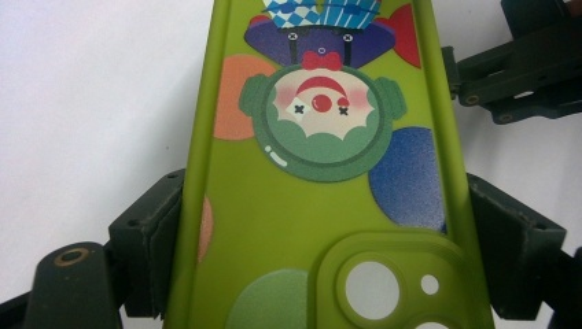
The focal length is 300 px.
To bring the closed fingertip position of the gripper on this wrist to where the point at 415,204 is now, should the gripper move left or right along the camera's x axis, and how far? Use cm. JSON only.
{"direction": "right", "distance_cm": 2.0}

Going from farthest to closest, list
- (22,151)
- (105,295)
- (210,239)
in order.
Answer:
(22,151)
(210,239)
(105,295)

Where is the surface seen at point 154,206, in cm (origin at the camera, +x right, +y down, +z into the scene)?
(-3.0, 0.9, 6.6)

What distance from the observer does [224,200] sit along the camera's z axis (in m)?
0.073

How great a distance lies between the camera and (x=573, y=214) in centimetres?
17.0

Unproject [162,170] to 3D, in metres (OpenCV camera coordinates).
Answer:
(-0.072, 0.003, 0.168)

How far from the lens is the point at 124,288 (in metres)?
0.062

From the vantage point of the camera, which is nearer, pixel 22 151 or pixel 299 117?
pixel 299 117

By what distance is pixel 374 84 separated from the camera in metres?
0.082

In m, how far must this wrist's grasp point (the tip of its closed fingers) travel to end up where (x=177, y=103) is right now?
0.113

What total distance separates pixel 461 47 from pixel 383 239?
0.634 ft

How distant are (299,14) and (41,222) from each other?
16.8 cm

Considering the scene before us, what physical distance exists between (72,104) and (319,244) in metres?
0.185

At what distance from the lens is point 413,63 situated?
8.4 centimetres

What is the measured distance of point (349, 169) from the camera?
7.4 cm

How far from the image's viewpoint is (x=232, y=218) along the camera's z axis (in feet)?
0.232

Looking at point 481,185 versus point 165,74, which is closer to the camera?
point 481,185

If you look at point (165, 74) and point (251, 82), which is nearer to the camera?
point (251, 82)

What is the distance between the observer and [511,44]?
0.116 m

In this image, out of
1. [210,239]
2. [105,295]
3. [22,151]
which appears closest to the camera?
[105,295]

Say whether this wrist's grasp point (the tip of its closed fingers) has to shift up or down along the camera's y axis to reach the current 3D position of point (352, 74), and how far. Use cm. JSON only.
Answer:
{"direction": "up", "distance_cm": 3.3}

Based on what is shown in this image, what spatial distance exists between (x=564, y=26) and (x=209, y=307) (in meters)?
0.148

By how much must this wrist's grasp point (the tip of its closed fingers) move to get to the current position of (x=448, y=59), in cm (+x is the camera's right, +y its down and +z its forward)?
(5.7, -5.2, 1.3)

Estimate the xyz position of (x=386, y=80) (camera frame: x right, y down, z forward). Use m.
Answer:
(0.026, -0.023, 0.082)

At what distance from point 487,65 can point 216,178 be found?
0.116 metres

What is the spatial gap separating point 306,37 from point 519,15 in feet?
0.343

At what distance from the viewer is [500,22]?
0.211 metres
